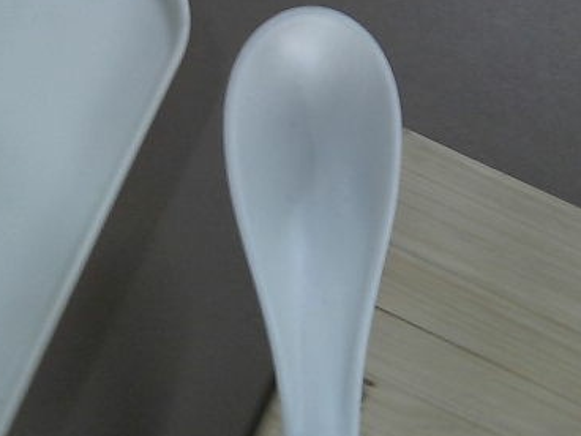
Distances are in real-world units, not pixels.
**What is the Euclidean distance between the spot at (316, 68) and the spot at (169, 7)?**
11.9 cm

**What is the Euclidean distance between the spot at (281, 5) and the spot at (26, 291)?**
14.6 cm

**What is the Euclidean distance between the spot at (3, 256) and the spot at (89, 281)?**
3.3 cm

**Compute the depth of the spot at (281, 5) in camera coordinates.**
28.0 cm

